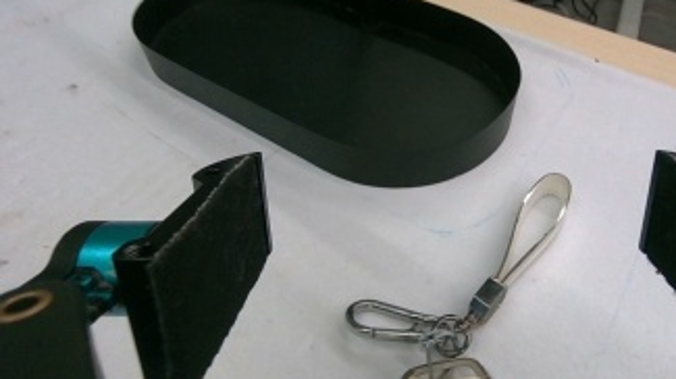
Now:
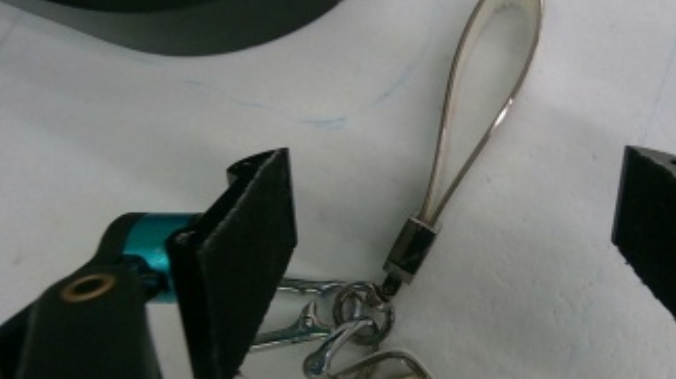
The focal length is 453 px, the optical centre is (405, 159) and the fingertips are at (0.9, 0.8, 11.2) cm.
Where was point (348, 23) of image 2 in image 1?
[459, 187]
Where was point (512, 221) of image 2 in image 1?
[548, 307]
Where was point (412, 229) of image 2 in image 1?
[490, 283]
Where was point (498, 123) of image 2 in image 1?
[544, 242]
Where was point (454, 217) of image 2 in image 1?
[512, 296]
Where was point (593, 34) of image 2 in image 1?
[599, 217]
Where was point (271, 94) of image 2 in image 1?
[411, 212]
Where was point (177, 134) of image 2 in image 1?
[351, 221]
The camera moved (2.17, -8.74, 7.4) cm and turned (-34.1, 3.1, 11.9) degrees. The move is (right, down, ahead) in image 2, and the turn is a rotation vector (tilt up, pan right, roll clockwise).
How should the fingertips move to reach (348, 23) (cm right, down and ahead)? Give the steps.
Same point in image 1: (459, 187)
Lens distortion: small
With the camera's turn undone = (459, 187) rotated by (34.1, -3.1, -11.9) degrees = (414, -118)
Shift in y = -118 - 23 = -141 px
Pixels from centre = -118 - 159 = -277 px
Depth = (focal length * move down - pixels from centre * move ahead) / shift = (453 * (-8.74) - (-277) * 7.4) / (-141) = (-3959.22 - (-2049.8)) / (-141) = -1909.42 / (-141) = 13.5 cm
Right of the camera = (x - centre x) * depth / focal length = (348 - 405) * 13.5 / 453 = -1.7 cm
Down from the camera = (y - centre y) * depth / focal length = (23 - 159) * 13.5 / 453 = -4.1 cm
Offset = (right, down, depth) - fingertips = (-1.7, -4.1, 13.5) - (0.9, 0.8, 11.2) = (-2.6, -4.9, 2.3) cm
Between the fingers? no
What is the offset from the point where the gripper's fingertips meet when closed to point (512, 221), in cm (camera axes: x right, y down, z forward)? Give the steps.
Same point in image 1: (548, 307)
Lens distortion: small
With the camera's turn undone = (548, 307) rotated by (34.1, -3.1, -11.9) degrees = (520, 0)
Shift in y = 0 - 221 = -221 px
Pixels from centre = 0 - 159 = -159 px
Depth = (focal length * move down - pixels from centre * move ahead) / shift = (453 * (-8.74) - (-159) * 7.4) / (-221) = (-3959.22 - (-1176.6)) / (-221) = -2782.62 / (-221) = 12.6 cm
Right of the camera = (x - centre x) * depth / focal length = (512 - 405) * 12.6 / 453 = 3.0 cm
Down from the camera = (y - centre y) * depth / focal length = (221 - 159) * 12.6 / 453 = 1.7 cm
Offset = (right, down, depth) - fingertips = (3.0, 1.7, 12.6) - (0.9, 0.8, 11.2) = (2.1, 0.9, 1.4) cm
Between the fingers? maybe
